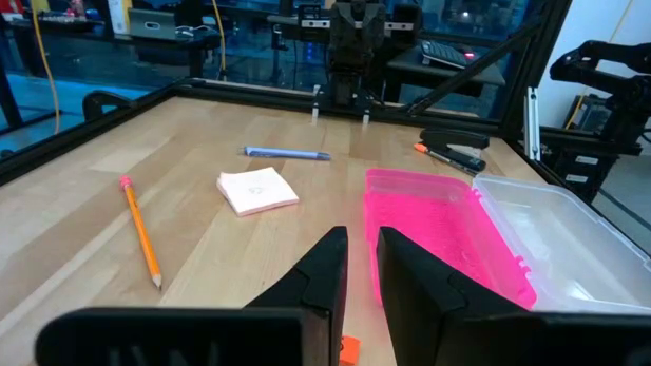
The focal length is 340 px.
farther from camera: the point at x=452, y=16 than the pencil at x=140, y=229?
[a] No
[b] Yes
[b]
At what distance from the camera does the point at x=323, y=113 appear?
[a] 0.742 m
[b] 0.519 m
[a]
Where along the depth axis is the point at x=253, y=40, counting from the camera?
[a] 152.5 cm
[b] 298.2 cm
[b]
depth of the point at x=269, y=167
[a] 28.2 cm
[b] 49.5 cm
[b]
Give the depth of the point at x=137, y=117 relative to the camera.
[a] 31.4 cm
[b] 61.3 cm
[b]
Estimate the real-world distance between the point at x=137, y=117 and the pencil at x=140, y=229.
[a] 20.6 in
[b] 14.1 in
[b]
